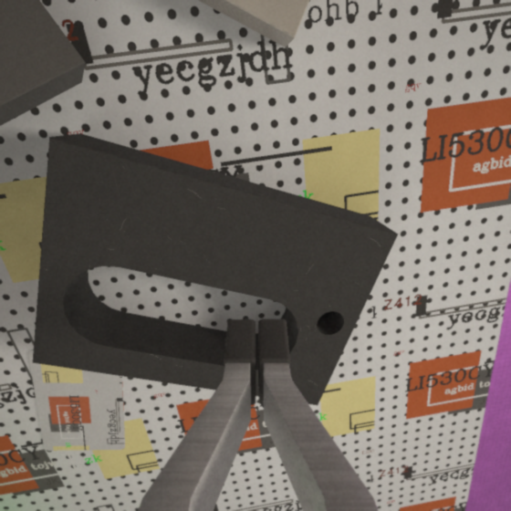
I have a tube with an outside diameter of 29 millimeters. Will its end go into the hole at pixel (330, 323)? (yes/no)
no

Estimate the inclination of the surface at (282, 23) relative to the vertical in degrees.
89°

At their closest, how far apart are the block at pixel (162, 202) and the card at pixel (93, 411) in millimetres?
12 millimeters

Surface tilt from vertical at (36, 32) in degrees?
60°

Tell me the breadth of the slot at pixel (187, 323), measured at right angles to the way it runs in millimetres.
45 millimeters

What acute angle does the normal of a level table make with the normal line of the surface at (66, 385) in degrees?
0°

